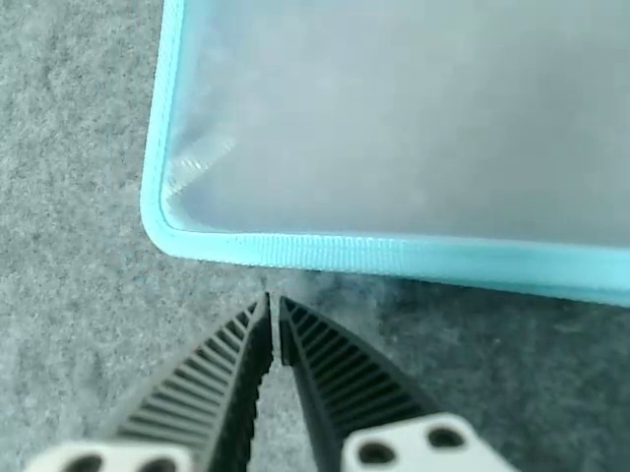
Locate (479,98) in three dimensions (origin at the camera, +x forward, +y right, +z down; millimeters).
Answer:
(138, 51, -44)

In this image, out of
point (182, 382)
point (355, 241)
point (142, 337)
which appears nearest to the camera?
point (182, 382)

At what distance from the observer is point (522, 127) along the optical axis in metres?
0.134

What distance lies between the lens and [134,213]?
17.5 cm

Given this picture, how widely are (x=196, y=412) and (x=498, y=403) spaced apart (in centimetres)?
9.2

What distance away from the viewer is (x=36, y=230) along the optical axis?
0.185 metres

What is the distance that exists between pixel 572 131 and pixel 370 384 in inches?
3.81

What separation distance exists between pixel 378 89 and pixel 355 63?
1.4cm

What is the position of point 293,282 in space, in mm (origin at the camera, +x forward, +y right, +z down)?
(155, -7, 15)

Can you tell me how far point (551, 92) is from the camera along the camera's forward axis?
0.436 feet

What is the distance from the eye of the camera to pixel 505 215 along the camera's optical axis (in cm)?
13.1

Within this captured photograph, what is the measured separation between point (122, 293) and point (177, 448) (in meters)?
0.111

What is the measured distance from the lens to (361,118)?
14.9 centimetres

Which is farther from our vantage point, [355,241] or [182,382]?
[355,241]

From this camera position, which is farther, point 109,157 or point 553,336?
point 109,157

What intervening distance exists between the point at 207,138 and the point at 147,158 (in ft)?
0.075

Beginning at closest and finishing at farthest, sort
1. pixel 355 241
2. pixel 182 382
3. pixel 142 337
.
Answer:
pixel 182 382, pixel 355 241, pixel 142 337

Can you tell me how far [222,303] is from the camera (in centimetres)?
16.1

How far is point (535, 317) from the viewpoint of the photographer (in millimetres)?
133

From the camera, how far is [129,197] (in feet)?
0.579

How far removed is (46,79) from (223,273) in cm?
12.2

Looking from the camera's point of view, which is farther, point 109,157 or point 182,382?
point 109,157

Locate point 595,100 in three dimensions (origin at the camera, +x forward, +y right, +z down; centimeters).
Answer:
(13.0, 8.2, -4.0)
